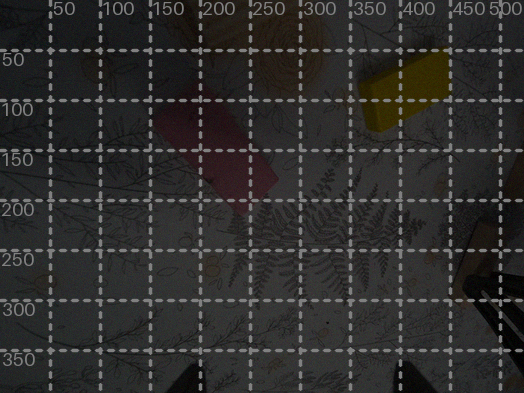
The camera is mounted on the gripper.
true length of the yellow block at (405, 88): 60 mm.
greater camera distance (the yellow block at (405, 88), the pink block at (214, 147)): The yellow block.
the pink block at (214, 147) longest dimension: 60 mm.
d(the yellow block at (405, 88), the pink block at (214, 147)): 115 mm.
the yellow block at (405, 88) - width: 31 mm.
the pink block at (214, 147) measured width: 28 mm.
